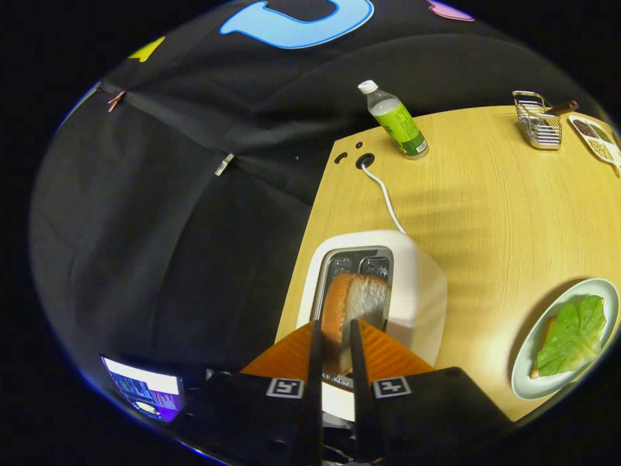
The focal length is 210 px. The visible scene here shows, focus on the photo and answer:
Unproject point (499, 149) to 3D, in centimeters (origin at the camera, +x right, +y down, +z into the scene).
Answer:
(33.6, -18.6, 24.2)

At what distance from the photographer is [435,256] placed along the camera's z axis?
0.278 m

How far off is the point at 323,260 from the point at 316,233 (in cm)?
28.9

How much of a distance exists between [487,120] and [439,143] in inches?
5.87

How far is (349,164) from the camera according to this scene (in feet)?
1.758

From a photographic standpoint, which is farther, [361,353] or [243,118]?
[243,118]

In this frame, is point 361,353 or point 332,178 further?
point 332,178

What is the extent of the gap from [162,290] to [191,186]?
430 millimetres

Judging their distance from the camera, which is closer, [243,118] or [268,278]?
[243,118]

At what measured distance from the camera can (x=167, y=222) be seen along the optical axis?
2.036 ft

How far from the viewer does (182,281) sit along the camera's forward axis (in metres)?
0.626

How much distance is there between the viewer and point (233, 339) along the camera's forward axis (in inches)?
27.12

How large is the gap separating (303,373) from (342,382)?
93mm

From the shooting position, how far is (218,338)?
2.150 feet

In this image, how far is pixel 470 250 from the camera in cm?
24.0

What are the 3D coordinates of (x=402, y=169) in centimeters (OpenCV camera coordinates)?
(18.8, -15.4, 39.6)

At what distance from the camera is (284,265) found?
0.859m

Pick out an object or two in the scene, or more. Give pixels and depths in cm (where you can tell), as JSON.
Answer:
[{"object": "plate", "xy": [528, 382]}, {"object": "toaster", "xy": [418, 291], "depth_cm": 14.0}]
